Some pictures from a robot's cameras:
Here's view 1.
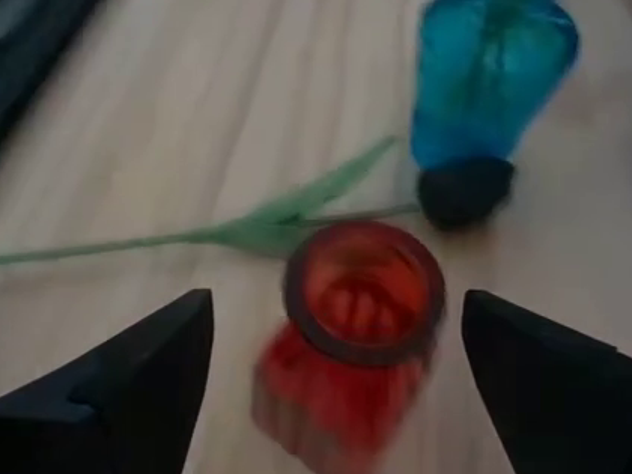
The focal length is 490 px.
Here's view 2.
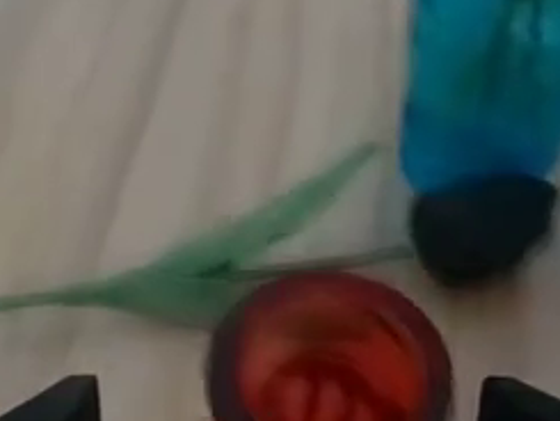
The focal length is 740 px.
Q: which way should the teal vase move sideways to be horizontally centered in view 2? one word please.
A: Left
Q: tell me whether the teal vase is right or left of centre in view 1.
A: Right
